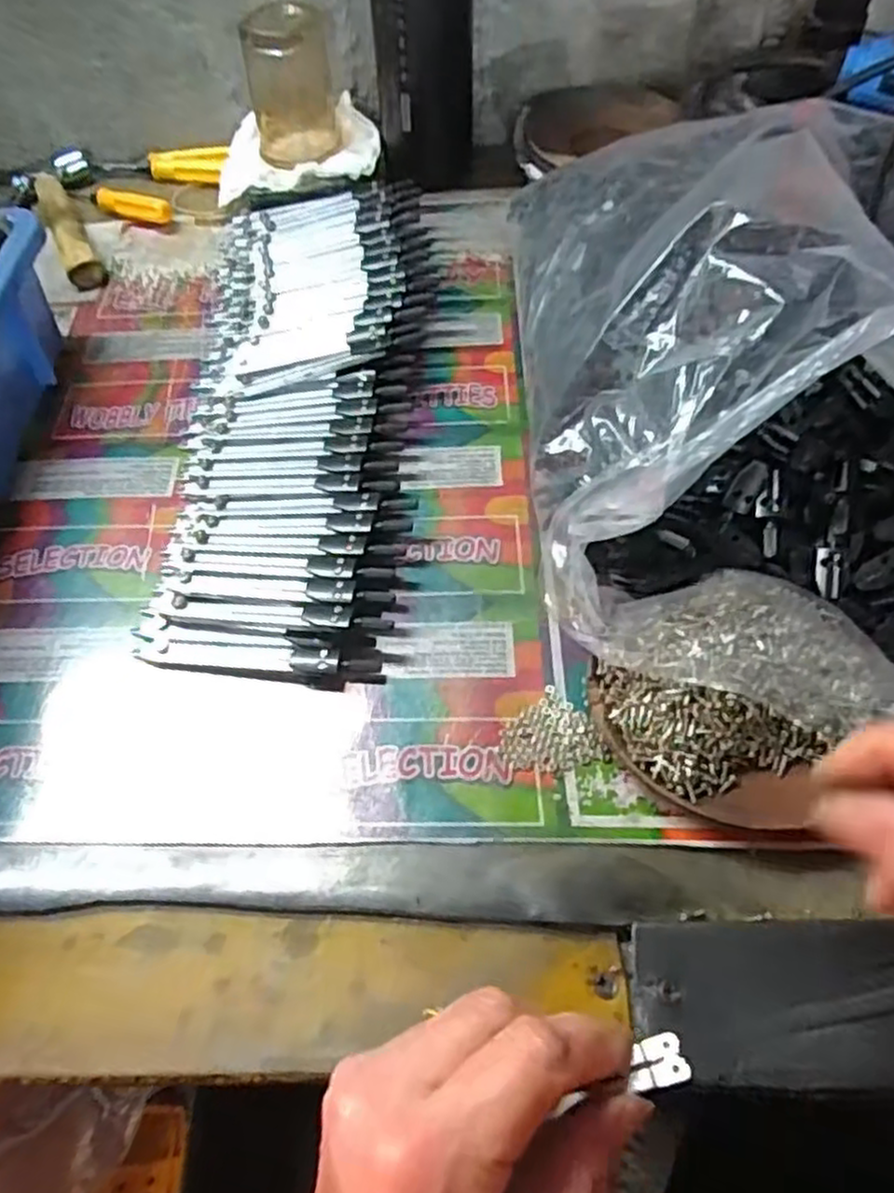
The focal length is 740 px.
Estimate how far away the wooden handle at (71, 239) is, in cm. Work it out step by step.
Endpoints: (40, 172), (95, 290)
Real size ≈ 9.4 cm
Size in the image = √((95 - 40)² + (290 - 172)²) = 130 px
Distance = focal length · real size / size in the image = 740 · 9.4 / 130 = 53.5 cm
